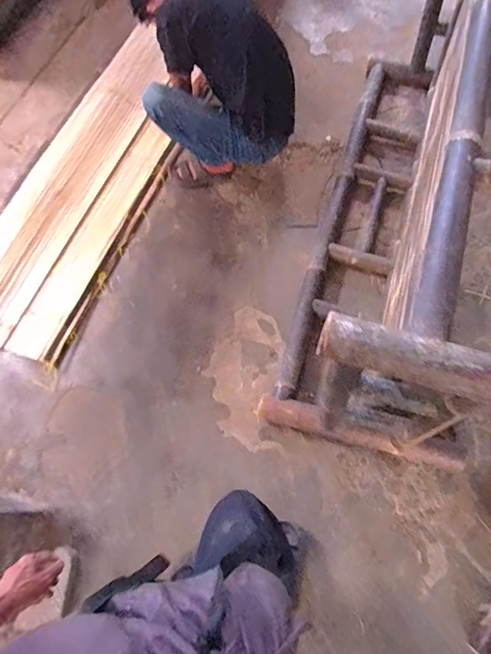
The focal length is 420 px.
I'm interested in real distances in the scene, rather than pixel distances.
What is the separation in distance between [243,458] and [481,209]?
1396 mm

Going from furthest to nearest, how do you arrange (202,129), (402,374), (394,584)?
1. (202,129)
2. (394,584)
3. (402,374)

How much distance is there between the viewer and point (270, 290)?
154.9cm

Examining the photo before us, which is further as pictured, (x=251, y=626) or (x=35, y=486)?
(x=35, y=486)

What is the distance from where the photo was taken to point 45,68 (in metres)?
2.069

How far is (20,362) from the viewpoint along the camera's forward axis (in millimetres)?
1550

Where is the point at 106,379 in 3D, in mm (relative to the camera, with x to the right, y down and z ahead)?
(-456, 183, 1499)

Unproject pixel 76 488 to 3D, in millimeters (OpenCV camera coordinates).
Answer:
(-499, 497, 1338)

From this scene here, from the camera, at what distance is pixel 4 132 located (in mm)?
1953

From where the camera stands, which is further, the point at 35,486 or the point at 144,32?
the point at 144,32

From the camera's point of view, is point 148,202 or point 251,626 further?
point 148,202

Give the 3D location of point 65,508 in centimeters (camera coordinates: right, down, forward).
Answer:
(-52.3, 54.7, 131.3)

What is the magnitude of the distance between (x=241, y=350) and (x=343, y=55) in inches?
57.89

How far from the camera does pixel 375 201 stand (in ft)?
5.257

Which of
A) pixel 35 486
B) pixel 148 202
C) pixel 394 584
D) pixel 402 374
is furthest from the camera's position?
pixel 148 202

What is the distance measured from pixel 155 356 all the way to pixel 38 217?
707 mm

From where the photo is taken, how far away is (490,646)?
1.019 metres

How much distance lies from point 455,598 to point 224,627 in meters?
1.069

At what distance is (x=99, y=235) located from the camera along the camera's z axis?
1692 millimetres

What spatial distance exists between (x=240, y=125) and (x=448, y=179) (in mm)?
1020

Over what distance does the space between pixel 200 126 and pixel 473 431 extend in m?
1.392

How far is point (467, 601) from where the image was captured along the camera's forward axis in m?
1.098

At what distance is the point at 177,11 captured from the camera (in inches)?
55.54
